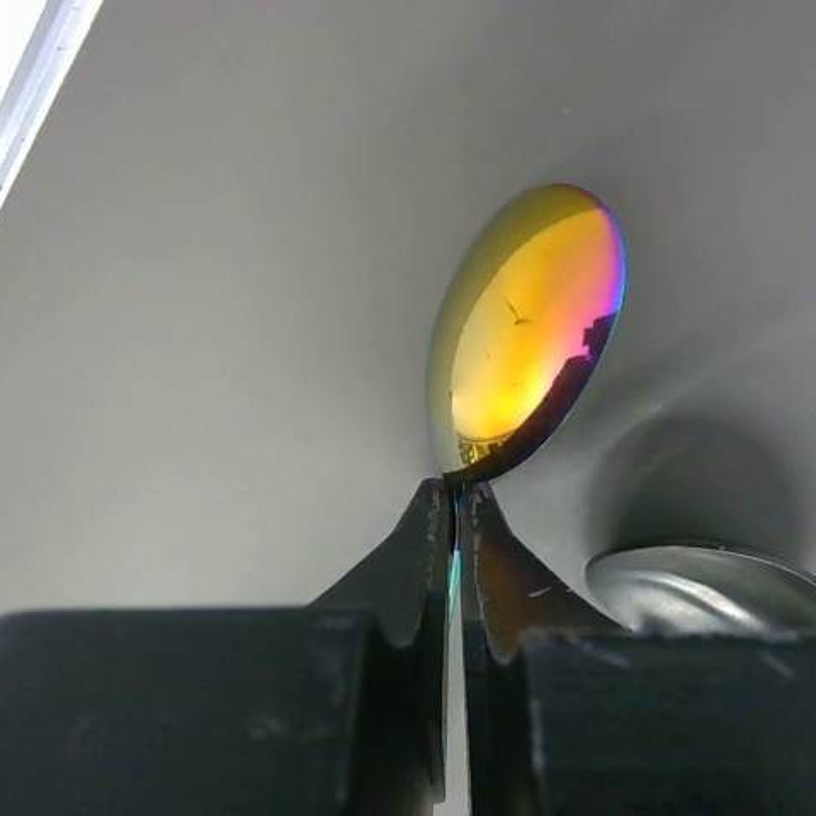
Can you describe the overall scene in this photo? A dark two-jawed gripper is closed around the neck of a shiny, multicoloured spoon above a plain grey surface. A rounded silver metal object is partly visible at the lower right, and a bright white strip crosses the top left corner.
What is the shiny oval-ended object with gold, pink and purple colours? It is a spoon.
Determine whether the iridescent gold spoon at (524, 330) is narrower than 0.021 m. No
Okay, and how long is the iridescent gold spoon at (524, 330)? 0.059 m
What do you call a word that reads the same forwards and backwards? A palindrome
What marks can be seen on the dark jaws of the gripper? They have pale scuffs and scratches.
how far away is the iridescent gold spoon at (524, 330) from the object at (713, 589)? 0.064 m
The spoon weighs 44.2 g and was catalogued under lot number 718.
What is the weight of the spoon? 44.2 g
